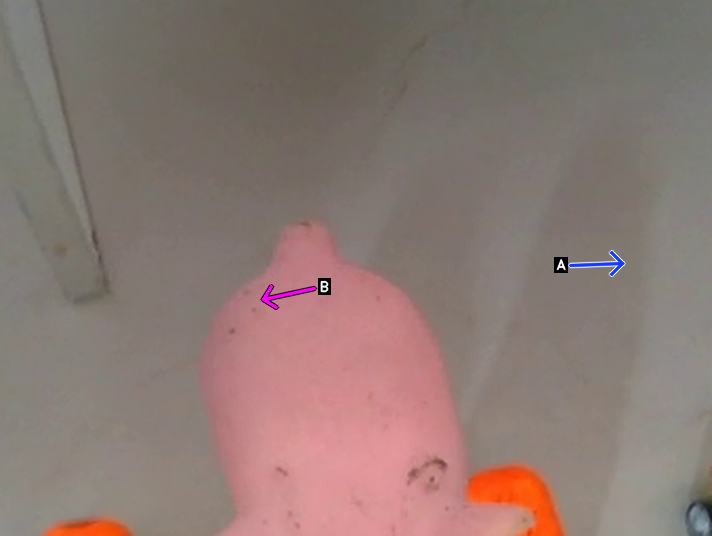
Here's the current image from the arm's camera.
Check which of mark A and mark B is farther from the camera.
The farther one is mark A.
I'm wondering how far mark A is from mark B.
About 0.218 m apart.
